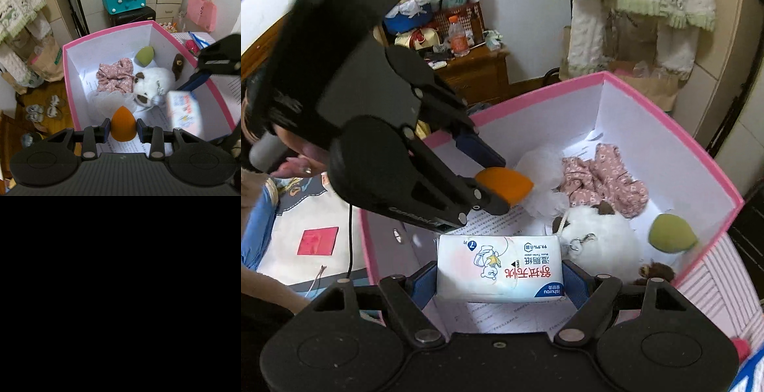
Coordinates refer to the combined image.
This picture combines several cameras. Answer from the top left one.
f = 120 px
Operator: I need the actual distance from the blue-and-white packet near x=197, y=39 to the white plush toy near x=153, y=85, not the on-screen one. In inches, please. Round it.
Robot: Close to 10 inches.
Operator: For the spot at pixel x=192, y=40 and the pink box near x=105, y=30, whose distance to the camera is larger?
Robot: The spot at pixel x=192, y=40 is deeper.
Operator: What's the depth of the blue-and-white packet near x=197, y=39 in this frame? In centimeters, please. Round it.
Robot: Close to 27 centimeters.
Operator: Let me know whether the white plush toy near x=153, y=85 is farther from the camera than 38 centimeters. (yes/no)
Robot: no
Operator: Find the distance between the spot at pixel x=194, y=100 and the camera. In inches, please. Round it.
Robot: It's roughly 5 inches from the lens.
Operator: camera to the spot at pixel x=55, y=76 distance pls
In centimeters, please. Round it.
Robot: 87 centimeters.
